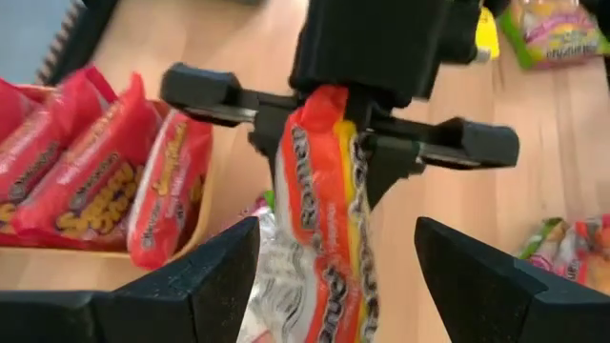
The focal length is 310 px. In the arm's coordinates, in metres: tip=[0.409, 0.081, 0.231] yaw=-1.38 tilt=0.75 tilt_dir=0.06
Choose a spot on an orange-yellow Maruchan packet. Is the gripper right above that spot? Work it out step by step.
Orange-yellow Maruchan packet: pixel (324, 229)
Spot straight below the gripper: (336, 228)
Error right in the picture ≈ -0.005 m
Error up in the picture ≈ -0.002 m
Picture right, in the arm's axes = (cos(yaw), sin(yaw)) = (cos(-1.38), sin(-1.38)) = (0.190, -0.982)
Picture up, in the arm's axes = (-sin(yaw), cos(yaw)) = (0.982, 0.190)
Move = error right * picture right + error up * picture up = -0.005 * (0.190, -0.982) + (-0.002) * (0.982, 0.190) = (-0.003, 0.005) m
New position = tip + move = (0.409, 0.081) + (-0.003, 0.005) = (0.406, 0.086) m
Length of the move = sqrt((-0.003)^2 + 0.005^2) = 0.006 m
Lined up (within 0.02 m)? 0.006 < 0.02, so yes
